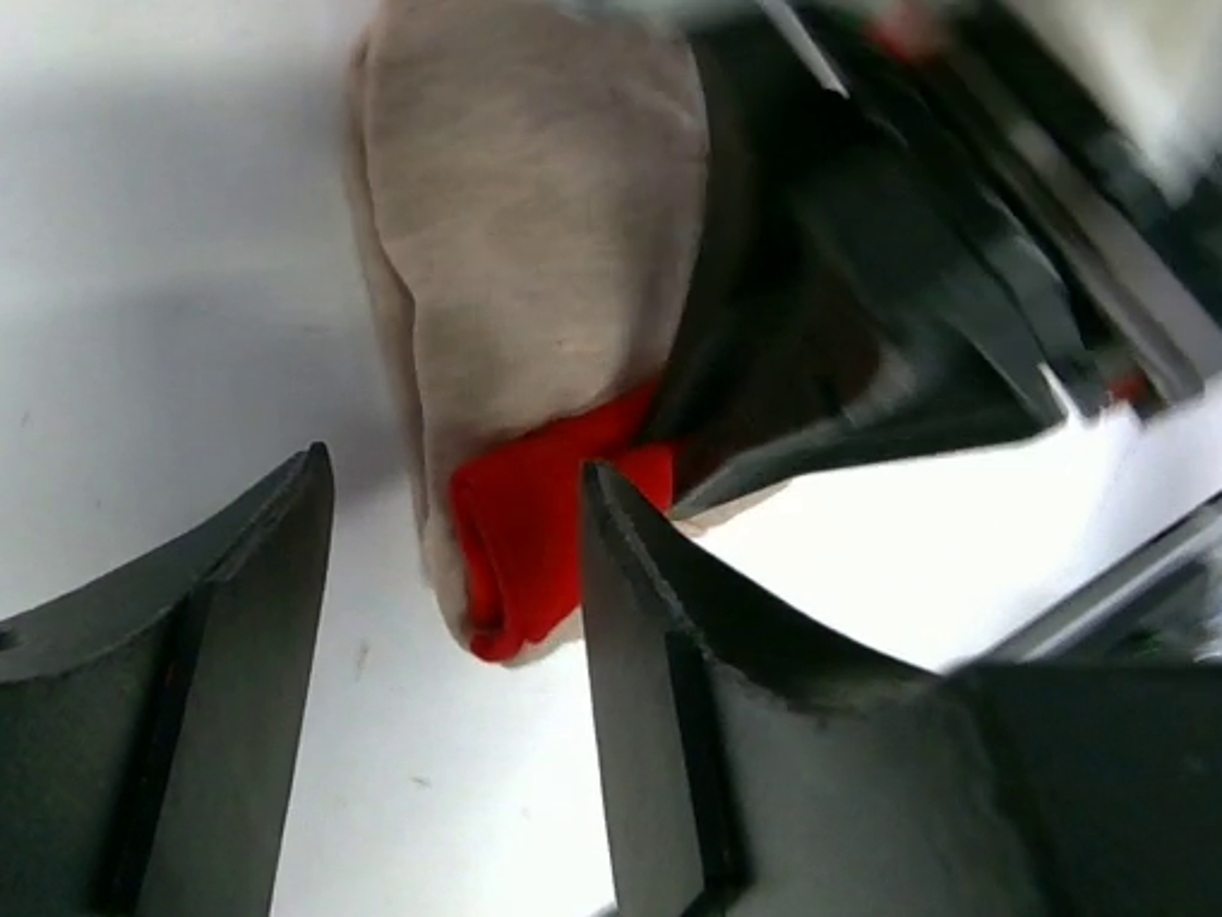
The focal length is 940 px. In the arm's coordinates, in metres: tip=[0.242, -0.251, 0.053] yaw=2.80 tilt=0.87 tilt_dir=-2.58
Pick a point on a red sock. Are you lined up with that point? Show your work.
Red sock: at (519, 490)
Spot straight below the gripper: (331, 413)
Gap right in the picture ~ 0.027 m
Gap up in the picture ~ -0.014 m
Picture right, in the arm's axes = (cos(yaw), sin(yaw)) = (cos(2.80), sin(2.80)) = (-0.942, 0.335)
Picture up, in the arm's axes = (-sin(yaw), cos(yaw)) = (-0.335, -0.942)
Move = gap right * picture right + gap up * picture up = 0.027 * (-0.942, 0.335) + (-0.014) * (-0.335, -0.942) = (-0.021, 0.022) m
New position = tip + move = (0.242, -0.251) + (-0.021, 0.022) = (0.221, -0.229) m
Distance to move = sqrt((-0.021)**2 + 0.022**2) = 0.030 m
Lined up (within 0.02 m)? 0.030 >= 0.02, so no
